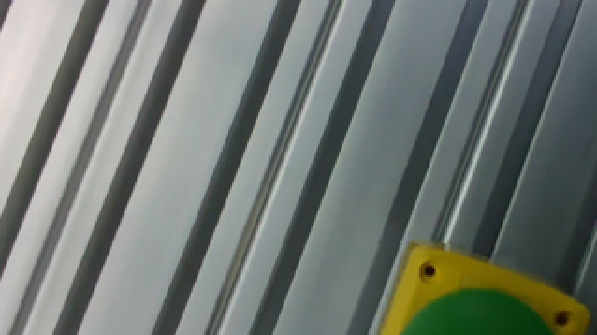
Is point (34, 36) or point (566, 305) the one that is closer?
point (566, 305)

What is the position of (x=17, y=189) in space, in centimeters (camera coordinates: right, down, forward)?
(-12.2, 1.0, 39.0)

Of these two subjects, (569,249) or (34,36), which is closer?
(569,249)

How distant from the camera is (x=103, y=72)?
389 mm

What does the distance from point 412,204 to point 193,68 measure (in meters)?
0.115

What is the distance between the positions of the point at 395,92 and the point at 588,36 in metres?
0.090

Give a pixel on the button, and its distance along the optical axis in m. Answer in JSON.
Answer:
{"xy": [478, 334], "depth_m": 0.276}

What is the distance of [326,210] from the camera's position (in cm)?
37.5

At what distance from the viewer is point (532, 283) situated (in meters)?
0.299

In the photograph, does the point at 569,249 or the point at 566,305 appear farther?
the point at 569,249

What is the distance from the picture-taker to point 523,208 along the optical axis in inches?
14.39

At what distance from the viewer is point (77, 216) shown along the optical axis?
0.387 meters

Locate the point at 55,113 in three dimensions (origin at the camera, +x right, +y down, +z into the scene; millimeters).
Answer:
(-106, -24, 390)

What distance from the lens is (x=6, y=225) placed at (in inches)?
15.35

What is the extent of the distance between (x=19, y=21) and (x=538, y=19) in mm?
231

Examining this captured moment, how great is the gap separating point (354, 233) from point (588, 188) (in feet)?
0.347

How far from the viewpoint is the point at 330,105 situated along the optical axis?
0.377 metres

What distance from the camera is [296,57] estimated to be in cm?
38.0
